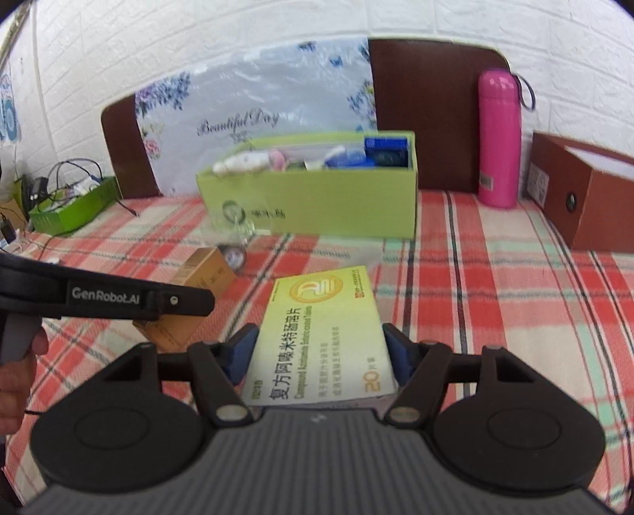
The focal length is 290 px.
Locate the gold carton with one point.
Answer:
(206, 273)

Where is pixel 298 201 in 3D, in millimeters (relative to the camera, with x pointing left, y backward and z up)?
(22, -342, 64)

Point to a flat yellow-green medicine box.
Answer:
[321, 309]

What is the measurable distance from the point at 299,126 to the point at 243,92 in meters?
0.116

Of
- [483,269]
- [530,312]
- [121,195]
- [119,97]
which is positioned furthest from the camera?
[121,195]

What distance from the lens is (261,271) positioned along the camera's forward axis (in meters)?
0.327

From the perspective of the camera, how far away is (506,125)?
1.005 ft

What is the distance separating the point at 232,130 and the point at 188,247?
0.770 ft

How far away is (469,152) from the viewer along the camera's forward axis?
39.4cm

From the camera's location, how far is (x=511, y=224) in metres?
0.328

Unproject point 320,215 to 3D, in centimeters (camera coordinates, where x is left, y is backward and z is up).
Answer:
(-0.3, -34.7, 4.9)

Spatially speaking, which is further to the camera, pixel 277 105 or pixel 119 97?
pixel 119 97

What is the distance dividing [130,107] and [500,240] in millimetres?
732

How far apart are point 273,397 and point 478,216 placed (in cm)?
36.1

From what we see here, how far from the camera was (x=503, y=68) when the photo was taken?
0.988ft

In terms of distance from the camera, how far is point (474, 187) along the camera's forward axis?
0.424 m

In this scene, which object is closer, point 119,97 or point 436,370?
point 436,370

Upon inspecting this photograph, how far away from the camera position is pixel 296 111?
43.3 centimetres

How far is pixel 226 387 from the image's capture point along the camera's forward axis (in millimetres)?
65
